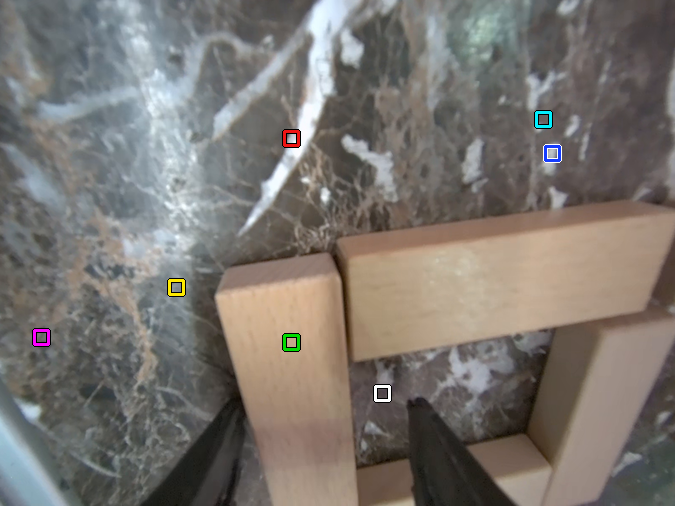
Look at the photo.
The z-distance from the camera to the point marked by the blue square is 3 in.
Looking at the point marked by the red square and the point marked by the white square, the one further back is the point marked by the white square.
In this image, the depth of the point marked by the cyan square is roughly 3 in.
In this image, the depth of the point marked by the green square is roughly 3 in.
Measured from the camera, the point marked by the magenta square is 3 in away.
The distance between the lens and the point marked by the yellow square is 3 in.
